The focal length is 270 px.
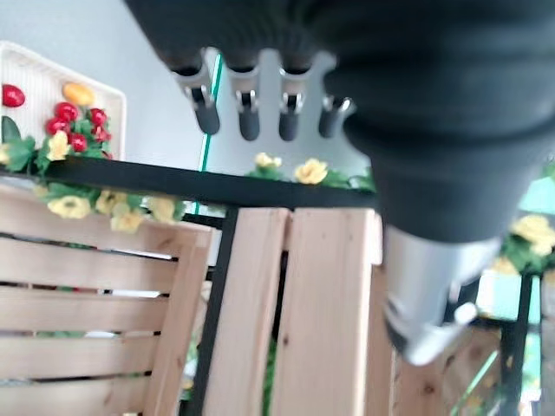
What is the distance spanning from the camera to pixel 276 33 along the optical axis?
7.4 centimetres

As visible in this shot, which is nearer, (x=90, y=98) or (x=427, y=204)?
(x=427, y=204)

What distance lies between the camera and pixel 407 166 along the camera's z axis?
6.4 centimetres

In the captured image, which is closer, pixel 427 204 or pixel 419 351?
pixel 427 204

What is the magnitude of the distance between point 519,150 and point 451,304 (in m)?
0.067

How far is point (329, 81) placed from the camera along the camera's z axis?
69 mm

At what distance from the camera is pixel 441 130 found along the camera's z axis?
56 millimetres

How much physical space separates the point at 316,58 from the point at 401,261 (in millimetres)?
85

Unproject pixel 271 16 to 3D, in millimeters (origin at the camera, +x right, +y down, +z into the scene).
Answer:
(-3, -51, 67)

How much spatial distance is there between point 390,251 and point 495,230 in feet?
0.096

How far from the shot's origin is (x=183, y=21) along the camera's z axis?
7.4 centimetres

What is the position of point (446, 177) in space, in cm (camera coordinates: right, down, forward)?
(3.7, -1.1, 6.2)

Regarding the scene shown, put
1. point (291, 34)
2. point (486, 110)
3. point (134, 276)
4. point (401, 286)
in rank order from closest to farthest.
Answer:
point (486, 110) → point (291, 34) → point (401, 286) → point (134, 276)

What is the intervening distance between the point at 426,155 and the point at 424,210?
1.8cm

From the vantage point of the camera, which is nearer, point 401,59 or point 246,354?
point 401,59

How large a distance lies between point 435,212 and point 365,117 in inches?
1.22

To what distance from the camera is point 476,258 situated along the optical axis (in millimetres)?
82

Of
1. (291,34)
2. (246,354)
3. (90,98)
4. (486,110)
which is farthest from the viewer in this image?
(90,98)

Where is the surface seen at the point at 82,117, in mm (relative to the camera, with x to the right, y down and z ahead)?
(-563, -298, 763)

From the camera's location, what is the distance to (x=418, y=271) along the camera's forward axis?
90mm

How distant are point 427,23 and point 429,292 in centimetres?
8.1

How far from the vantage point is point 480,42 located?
4.5 centimetres

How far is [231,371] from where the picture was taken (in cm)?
18.4
